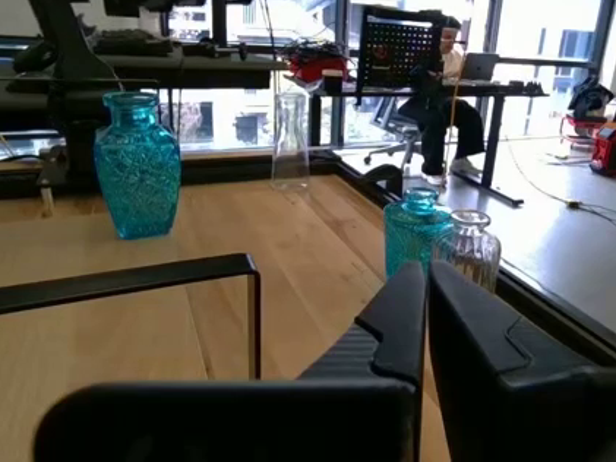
How long do you think the blue vase @ (135, 146) is in centimeters? Use a full sentence.
At full length, the blue vase @ (135, 146) measures close to 13 cm.
What's the camera's distance to the blue vase @ (135, 146) in centimeters? Use a full sentence.
From where the picture was taken, the blue vase @ (135, 146) is about 40 cm away.
